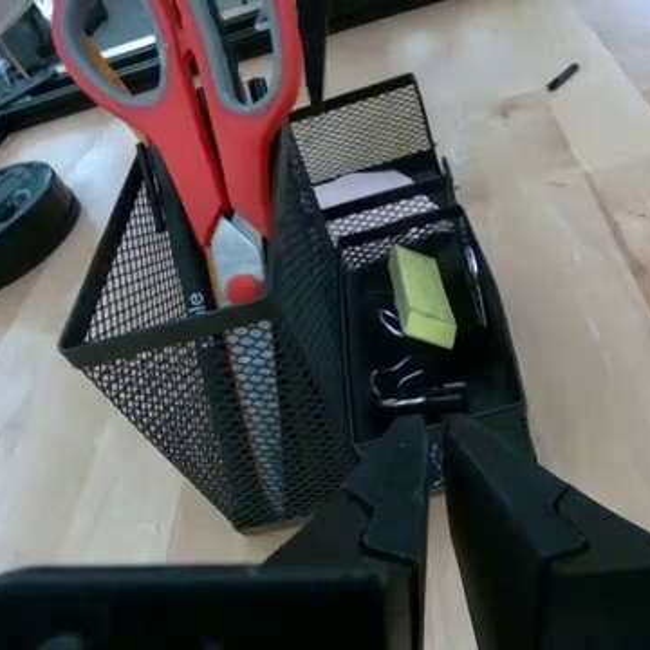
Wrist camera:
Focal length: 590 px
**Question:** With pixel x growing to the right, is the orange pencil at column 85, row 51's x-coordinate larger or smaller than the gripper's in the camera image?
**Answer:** Smaller.

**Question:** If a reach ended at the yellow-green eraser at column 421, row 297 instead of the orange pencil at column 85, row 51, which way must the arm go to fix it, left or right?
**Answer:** Left.

